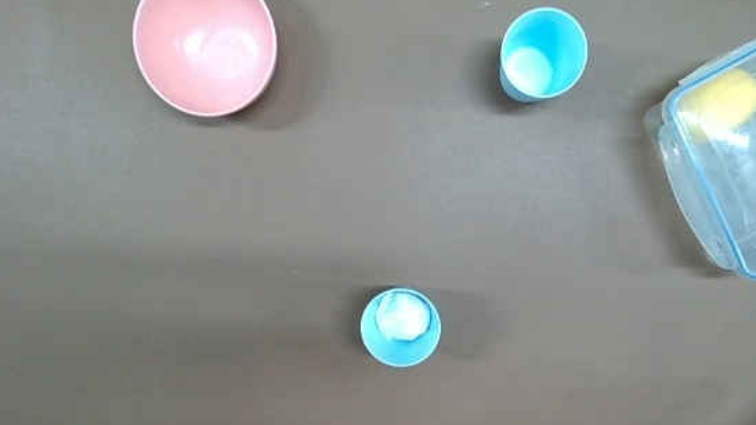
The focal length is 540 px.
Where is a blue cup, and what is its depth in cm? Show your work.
Position in the image: (543, 64)
Opposite edges: (543, 7), (543, 98)
Span in the image = 98 − 7 = 91 px
Real span ≈ 8.5 cm
Depth = focal length × real span ÷ span in the image = 540 × 8.5 ÷ 91 = 50.4 cm
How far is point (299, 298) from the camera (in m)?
0.59
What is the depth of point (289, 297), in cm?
58.7
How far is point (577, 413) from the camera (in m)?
0.60
